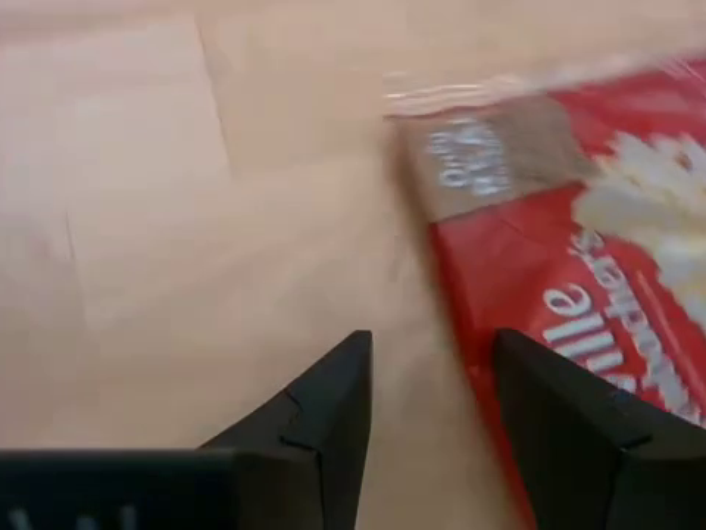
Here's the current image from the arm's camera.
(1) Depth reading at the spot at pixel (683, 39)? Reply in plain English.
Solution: Maybe 15.4 centimetres.
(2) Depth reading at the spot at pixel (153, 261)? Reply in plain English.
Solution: Maybe 12.2 centimetres.
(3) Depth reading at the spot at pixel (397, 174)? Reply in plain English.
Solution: Maybe 13.3 centimetres.
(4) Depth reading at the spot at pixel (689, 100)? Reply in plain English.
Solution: Maybe 13.3 centimetres.
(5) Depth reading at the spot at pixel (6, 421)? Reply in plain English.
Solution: Maybe 11.1 centimetres.
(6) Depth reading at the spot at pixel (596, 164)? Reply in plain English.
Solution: Maybe 12.6 centimetres.
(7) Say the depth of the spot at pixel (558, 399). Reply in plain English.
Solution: Maybe 6.8 centimetres.
